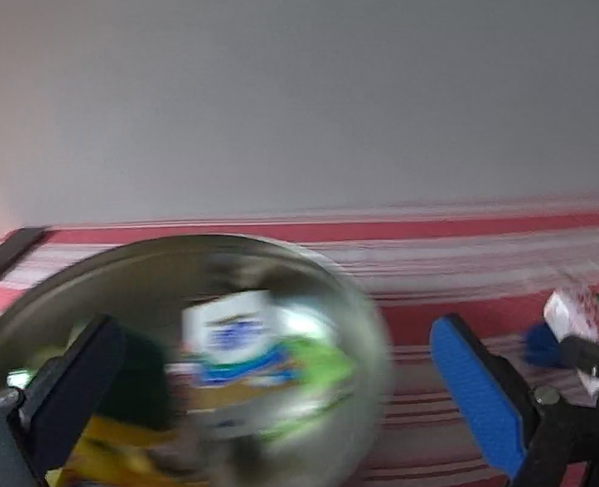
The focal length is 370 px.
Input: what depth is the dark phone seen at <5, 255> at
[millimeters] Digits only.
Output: 418
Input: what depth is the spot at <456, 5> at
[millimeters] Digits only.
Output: 352
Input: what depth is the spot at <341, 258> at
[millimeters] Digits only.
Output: 382
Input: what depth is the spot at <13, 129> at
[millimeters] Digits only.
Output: 440
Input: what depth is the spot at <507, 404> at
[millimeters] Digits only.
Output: 68
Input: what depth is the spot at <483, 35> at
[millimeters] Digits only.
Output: 368
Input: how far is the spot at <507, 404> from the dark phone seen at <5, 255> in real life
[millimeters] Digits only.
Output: 587
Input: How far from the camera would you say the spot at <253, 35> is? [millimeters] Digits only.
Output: 381
